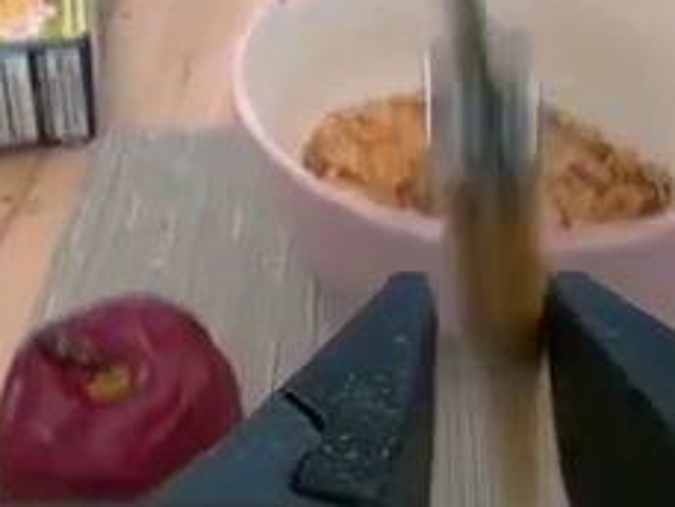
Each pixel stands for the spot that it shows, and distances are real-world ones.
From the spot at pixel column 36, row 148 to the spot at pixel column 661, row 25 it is 27cm.
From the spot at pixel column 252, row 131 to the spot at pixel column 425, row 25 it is 13cm.
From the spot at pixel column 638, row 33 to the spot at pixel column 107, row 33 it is 27cm.
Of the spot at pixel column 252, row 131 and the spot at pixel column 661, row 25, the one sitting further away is the spot at pixel column 661, row 25.
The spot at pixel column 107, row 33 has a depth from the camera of 49cm.
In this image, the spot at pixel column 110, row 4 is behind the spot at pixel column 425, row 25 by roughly 12cm.
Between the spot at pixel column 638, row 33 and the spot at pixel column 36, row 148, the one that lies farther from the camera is the spot at pixel column 36, row 148.
